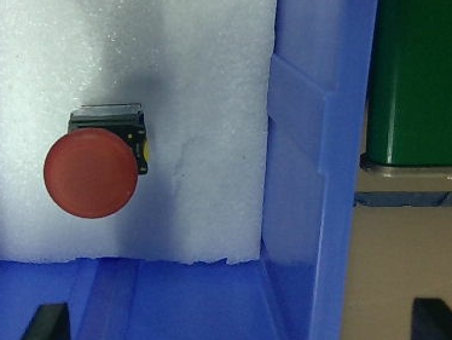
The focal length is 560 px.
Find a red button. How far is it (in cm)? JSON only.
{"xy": [91, 170], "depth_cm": 22.8}
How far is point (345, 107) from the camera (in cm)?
19.5
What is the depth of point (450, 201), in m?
0.353
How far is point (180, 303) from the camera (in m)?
0.290
